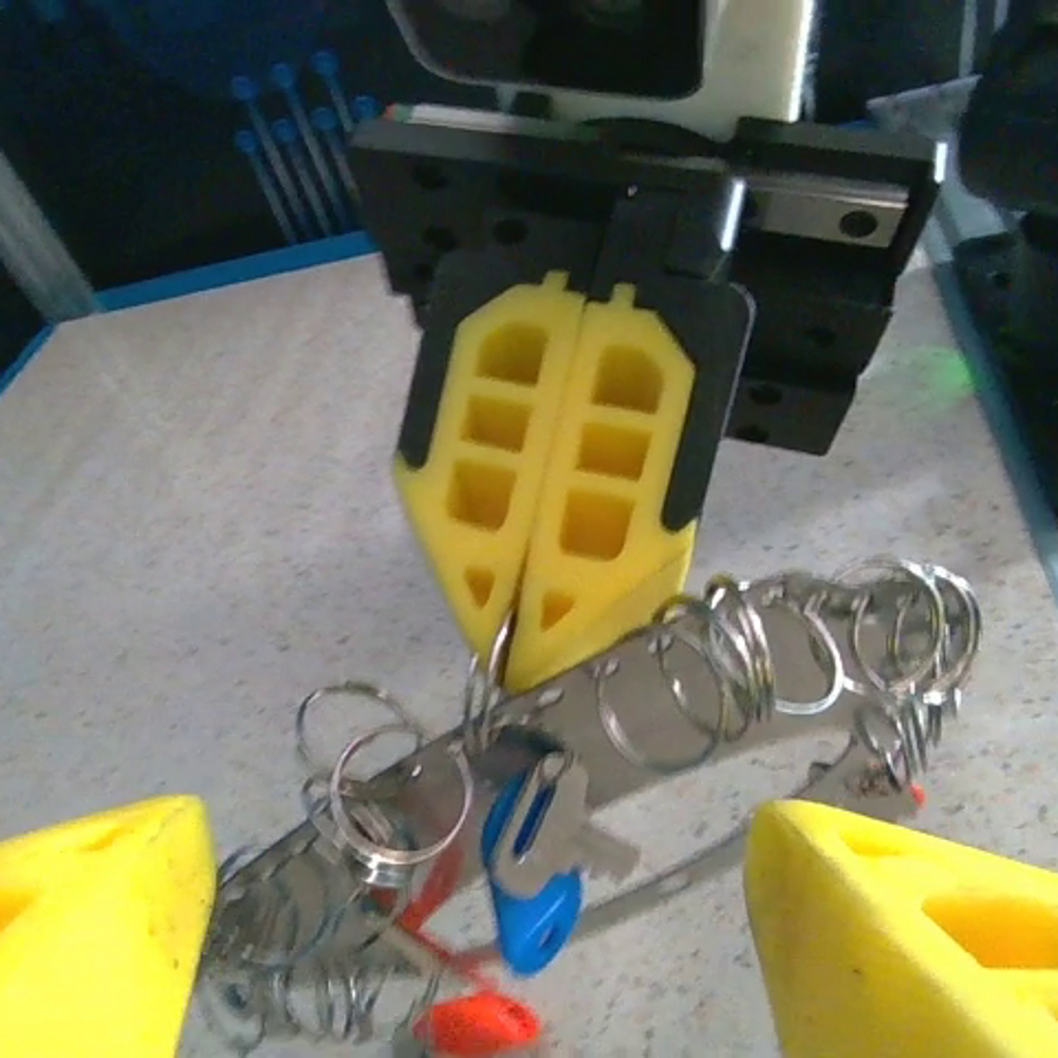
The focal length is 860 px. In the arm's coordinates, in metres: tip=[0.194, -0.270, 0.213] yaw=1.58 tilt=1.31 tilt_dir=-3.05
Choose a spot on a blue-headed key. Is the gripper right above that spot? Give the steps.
Blue-headed key: pixel (532, 871)
Where the gripper would land: below the image
Gap right in the image ≈ -0.005 m
Gap up in the image ≈ 0.017 m
Image right, in the arm's axes = (cos(yaw), sin(yaw)) = (cos(1.58), sin(1.58)) = (-0.009, 1.000)
Image up, in the arm's axes = (-sin(yaw), cos(yaw)) = (-1.000, -0.009)
Move = gap right · image right + gap up · image up = -0.005 · (-0.009, 1.000) + 0.017 · (-1.000, -0.009) = (-0.017, -0.005) m
Goal = tip + move = (0.194, -0.270) + (-0.017, -0.005) = (0.177, -0.275) m
Distance to move = √((-0.017)² + (-0.005)²) = 0.018 m
Lined up (within 0.02 m)? 0.018 < 0.02, so yes
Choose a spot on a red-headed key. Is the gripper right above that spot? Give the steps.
Red-headed key: pixel (477, 1019)
Where the gripper would land: below the image
Gap right in the image ≈ -0.060 m
Gap up in the image ≈ 0.044 m
Image right, in the arm's axes = (cos(yaw), sin(yaw)) = (cos(1.58), sin(1.58)) = (-0.009, 1.000)
Image up, in the arm's axes = (-sin(yaw), cos(yaw)) = (-1.000, -0.009)
Move = gap right · image right + gap up · image up = -0.060 · (-0.009, 1.000) + 0.044 · (-1.000, -0.009) = (-0.043, -0.060) m
Goal = tip + move = (0.194, -0.270) + (-0.043, -0.060) = (0.151, -0.330) m
Distance to move = √((-0.043)² + (-0.060)²) = 0.074 m
Lined up (within 0.02 m)? 0.074 ≥ 0.02, so no
